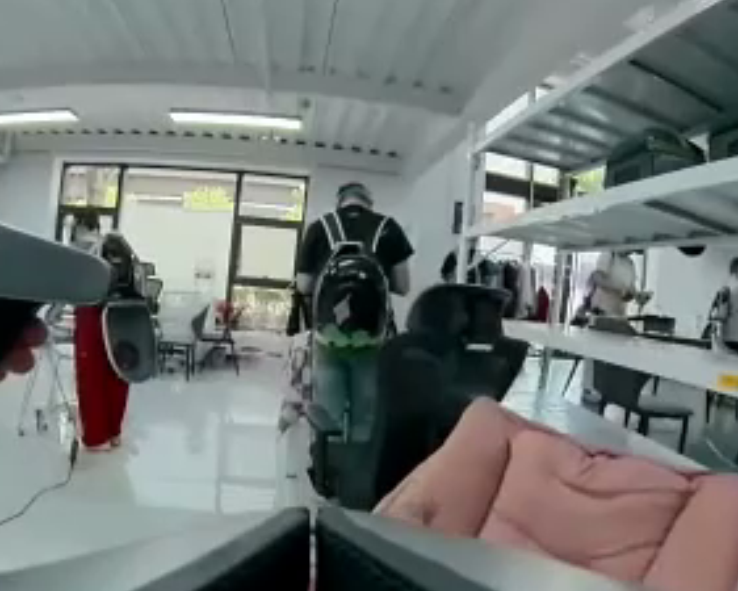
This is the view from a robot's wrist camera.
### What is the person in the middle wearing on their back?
a shiny black backpack

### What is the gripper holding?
nothing that can be seen

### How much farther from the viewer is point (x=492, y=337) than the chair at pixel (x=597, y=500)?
About 0.43 m.

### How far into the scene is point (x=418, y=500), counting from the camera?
About 0.76 m.

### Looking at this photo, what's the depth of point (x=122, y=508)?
About 1.43 m.

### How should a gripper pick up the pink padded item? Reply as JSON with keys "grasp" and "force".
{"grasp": "pinch a fold or edge of the soft padding", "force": "gentle"}

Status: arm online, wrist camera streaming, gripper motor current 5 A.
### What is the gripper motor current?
The gripper motor current is 5 A.

